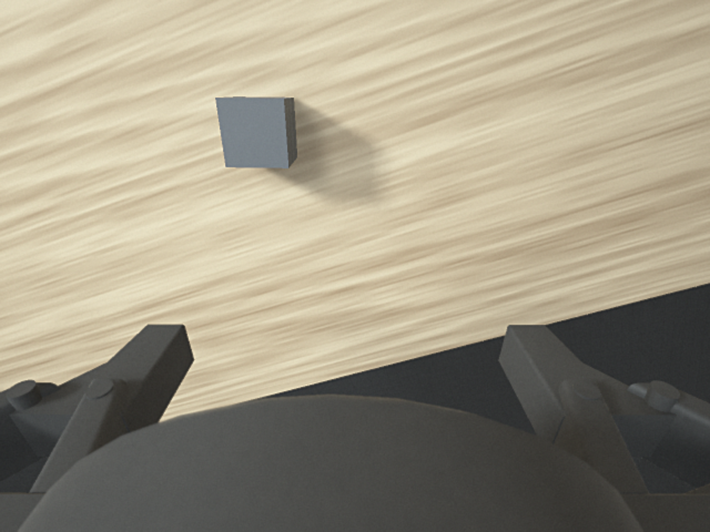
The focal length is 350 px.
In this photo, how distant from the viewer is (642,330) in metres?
1.062

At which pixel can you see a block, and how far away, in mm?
[257, 131], 138 mm

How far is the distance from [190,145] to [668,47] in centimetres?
21.4

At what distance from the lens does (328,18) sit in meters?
0.143

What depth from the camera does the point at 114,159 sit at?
0.551ft

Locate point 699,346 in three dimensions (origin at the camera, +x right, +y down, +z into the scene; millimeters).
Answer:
(1068, 249, 1090)

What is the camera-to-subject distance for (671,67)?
0.499 ft

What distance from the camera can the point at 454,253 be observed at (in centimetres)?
19.1

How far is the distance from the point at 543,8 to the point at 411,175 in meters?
0.083

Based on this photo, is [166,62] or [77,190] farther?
[77,190]

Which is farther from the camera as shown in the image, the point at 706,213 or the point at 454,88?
the point at 706,213

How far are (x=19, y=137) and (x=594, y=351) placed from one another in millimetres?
1340

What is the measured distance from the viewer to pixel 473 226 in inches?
7.26

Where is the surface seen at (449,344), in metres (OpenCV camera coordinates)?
(0.059, 0.049, 0.219)

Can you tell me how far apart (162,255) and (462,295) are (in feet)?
0.553

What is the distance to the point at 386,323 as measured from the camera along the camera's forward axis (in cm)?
21.2

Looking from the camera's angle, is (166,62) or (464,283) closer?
(166,62)

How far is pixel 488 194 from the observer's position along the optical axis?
0.177 metres
